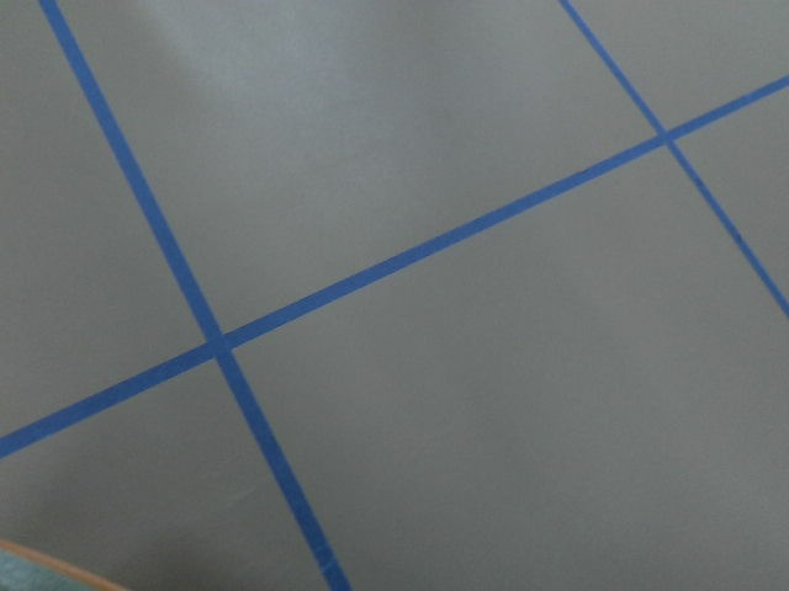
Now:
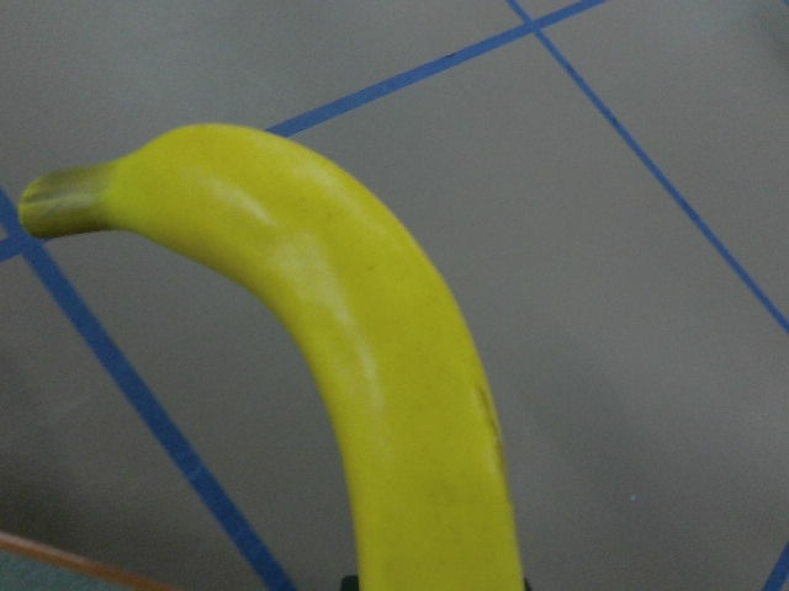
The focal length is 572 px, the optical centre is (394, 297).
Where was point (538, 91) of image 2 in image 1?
[666, 206]
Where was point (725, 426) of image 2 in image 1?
out of view
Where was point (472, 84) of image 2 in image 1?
[603, 200]
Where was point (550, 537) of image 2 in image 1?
out of view
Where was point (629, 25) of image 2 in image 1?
[766, 133]
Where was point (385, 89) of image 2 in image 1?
[520, 206]
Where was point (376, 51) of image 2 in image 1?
[515, 168]
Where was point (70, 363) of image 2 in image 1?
[245, 457]
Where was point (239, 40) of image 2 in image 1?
[395, 161]
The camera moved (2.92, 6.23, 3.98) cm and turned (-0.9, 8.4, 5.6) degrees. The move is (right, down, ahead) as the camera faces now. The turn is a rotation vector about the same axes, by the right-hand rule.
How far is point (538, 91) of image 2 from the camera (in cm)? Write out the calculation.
Same point in image 1: (666, 206)
Lens distortion: small
With the camera's turn undone = (666, 206) rotated by (0.9, -8.4, -5.6) degrees = (560, 181)
Parallax in y = 181 − 91 = 90 px
Pixels from centre = 181 − 297 = -116 px
Depth = (focal length × move down − pixels from centre × move ahead) ÷ parallax = (572 × 6.23 − (-116) × 3.98) ÷ 90 = (3563.56 − (-461.68)) ÷ 90 = 4025.24 ÷ 90 = 44.7 cm
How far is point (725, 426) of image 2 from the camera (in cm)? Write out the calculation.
Same point in image 1: out of view, so can't triangulate
Estimated depth ≈ 38.9 cm
